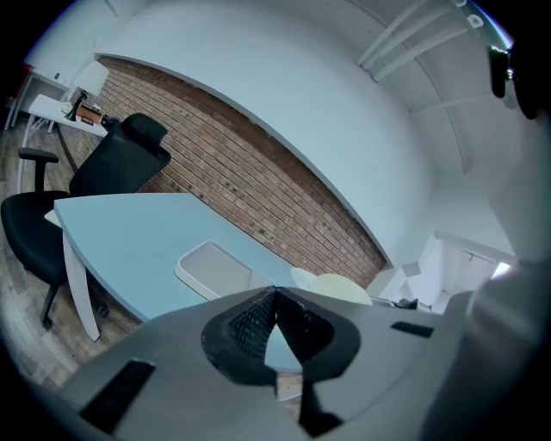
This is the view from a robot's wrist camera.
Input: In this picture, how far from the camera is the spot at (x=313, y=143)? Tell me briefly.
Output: I'd say 83.4cm.
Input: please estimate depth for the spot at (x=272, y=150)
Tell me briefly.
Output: Around 93.2cm.
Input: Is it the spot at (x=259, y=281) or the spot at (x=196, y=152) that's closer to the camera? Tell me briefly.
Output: The spot at (x=259, y=281), by the look of it.
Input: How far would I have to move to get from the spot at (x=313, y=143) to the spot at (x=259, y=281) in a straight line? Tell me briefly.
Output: Around 93.5cm, point to point.
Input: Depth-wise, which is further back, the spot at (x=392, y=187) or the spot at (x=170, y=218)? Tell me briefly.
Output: The spot at (x=392, y=187) is deeper.
